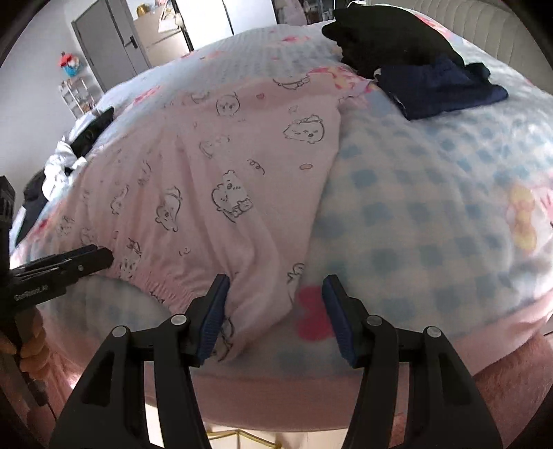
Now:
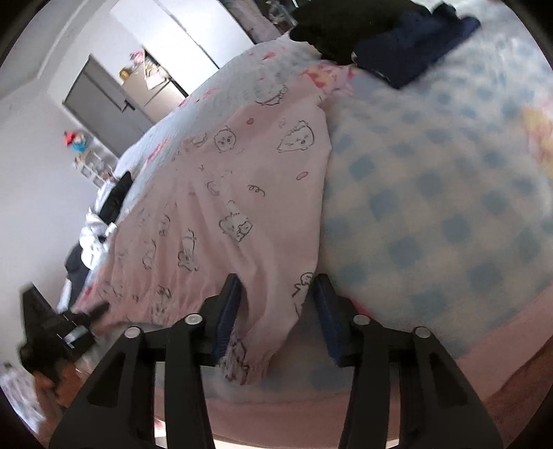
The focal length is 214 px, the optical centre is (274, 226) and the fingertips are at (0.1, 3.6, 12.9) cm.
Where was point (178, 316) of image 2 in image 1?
[148, 277]
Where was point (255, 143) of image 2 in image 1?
[259, 118]
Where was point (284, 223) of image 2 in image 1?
[282, 207]
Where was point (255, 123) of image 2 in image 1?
[265, 99]
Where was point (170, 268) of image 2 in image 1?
[143, 220]
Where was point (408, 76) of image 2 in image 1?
[422, 113]
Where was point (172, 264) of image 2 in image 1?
[146, 217]
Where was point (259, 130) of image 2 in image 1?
[267, 107]
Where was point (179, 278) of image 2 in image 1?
[154, 235]
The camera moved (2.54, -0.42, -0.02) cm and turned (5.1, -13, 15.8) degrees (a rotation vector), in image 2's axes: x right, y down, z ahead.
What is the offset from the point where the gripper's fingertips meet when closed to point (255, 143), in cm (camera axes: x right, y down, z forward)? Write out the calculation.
Same point in image 1: (259, 118)
Lens distortion: too large to triangulate
Estimated depth ≈ 21.7 cm
Right of the camera ≈ -2.1 cm
Down from the camera ≈ -9.0 cm
From the fingertips = (right, down, depth) - fingertips = (-2.1, -9.0, 21.7) - (0.1, 3.6, 12.9) = (-2.2, -12.6, 8.8) cm
Between the fingers? no
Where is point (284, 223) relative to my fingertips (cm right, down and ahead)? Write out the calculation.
Same point in image 1: (282, 207)
Lens distortion: small
Without the rotation = (282, 207) rotated by (-5.1, 13, -15.8) degrees = (328, 217)
Parallax in x = 328 - 284 = 44 px
Pixels from centre = 328 - 274 = 54 px
Depth = (focal length * move right - pixels from centre * move ahead) / parallax = (214 * 2.54 - 54 * (-0.02)) / 44 = (543.56 - (-1.08)) / 44 = 544.64 / 44 = 12.4 cm
Right of the camera = (x - centre x) * depth / focal length = (284 - 274) * 12.4 / 214 = 0.6 cm
Down from the camera = (y - centre y) * depth / focal length = (223 - 226) * 12.4 / 214 = -0.2 cm
From the fingertips = (right, down, depth) - fingertips = (0.6, -0.2, 12.4) - (0.1, 3.6, 12.9) = (0.5, -3.8, -0.5) cm
Between the fingers? no
